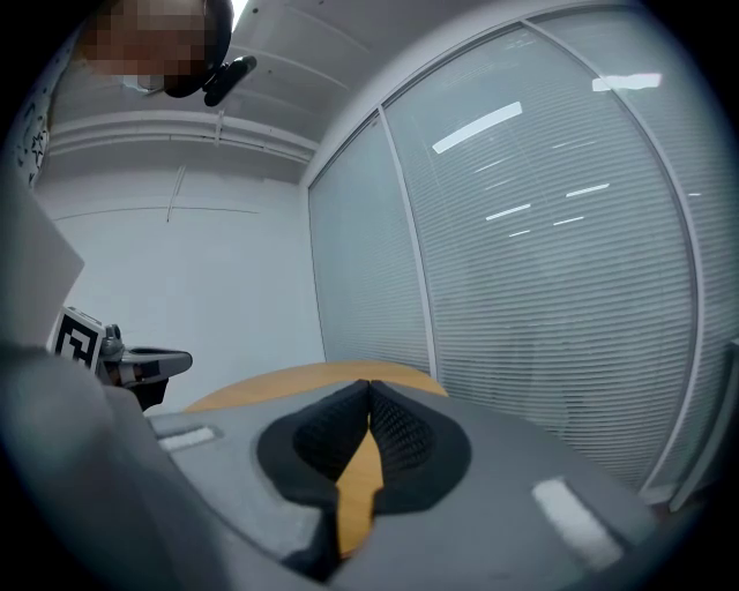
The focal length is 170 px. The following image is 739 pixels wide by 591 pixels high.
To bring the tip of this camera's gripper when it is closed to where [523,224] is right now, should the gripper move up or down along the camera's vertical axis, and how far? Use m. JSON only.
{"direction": "up", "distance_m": 0.303}

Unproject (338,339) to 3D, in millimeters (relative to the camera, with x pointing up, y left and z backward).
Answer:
(-378, 265, -1378)

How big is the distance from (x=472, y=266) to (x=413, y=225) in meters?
0.347

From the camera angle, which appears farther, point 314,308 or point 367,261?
point 314,308

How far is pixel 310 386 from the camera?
68.1cm

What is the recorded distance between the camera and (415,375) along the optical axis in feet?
2.190

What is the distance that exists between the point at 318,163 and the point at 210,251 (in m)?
1.373

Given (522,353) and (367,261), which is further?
(367,261)

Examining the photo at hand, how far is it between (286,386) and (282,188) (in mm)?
2094

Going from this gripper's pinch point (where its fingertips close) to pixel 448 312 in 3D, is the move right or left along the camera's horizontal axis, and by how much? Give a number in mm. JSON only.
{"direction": "right", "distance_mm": 344}

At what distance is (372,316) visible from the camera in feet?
3.534

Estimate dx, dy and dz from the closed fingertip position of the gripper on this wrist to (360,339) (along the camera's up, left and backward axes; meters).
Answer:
(-0.266, 0.066, -1.064)

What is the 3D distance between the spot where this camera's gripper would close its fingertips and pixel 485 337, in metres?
0.693

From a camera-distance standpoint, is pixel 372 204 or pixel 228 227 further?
pixel 228 227

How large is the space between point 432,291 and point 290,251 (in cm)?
151.2

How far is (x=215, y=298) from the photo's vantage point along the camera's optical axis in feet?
3.939

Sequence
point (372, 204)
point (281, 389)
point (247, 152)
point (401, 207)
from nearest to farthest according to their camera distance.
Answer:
point (281, 389), point (401, 207), point (372, 204), point (247, 152)

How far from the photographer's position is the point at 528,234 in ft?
1.580

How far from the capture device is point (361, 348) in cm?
116.9

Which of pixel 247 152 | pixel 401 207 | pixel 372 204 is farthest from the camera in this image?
pixel 247 152

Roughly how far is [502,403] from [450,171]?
3.375ft

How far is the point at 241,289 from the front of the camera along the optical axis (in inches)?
53.21

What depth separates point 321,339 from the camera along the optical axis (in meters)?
1.590

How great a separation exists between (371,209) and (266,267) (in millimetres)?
1150

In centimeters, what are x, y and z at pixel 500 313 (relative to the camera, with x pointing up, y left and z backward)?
(-7.5, -48.8, -57.1)

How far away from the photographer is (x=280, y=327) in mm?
1490

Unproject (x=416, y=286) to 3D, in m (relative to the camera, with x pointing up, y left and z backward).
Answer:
(0.033, -0.220, -0.841)
